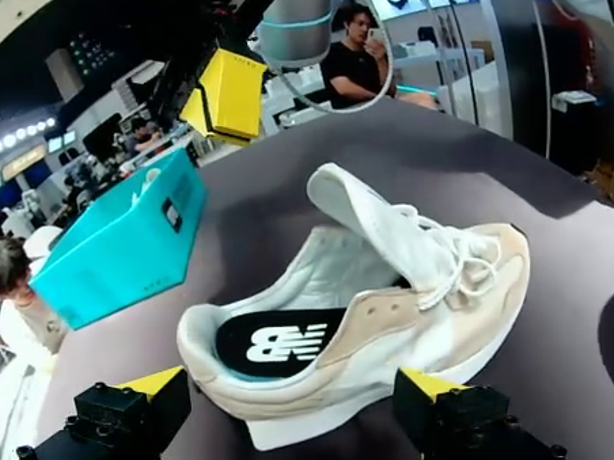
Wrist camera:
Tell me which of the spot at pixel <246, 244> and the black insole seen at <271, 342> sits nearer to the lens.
black insole seen at <271, 342>

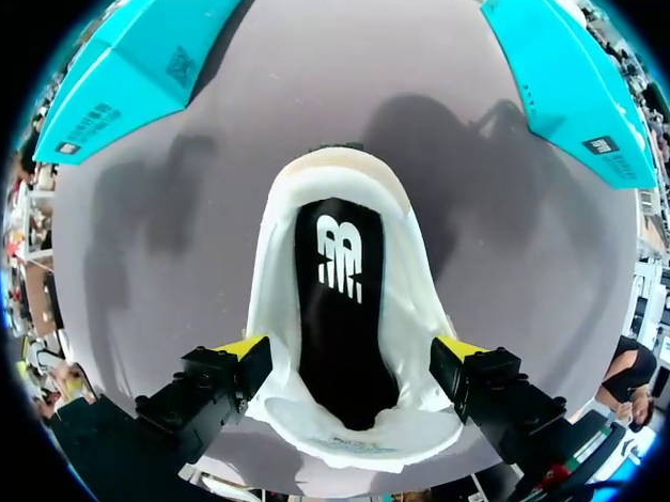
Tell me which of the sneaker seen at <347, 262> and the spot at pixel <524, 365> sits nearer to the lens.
sneaker seen at <347, 262>

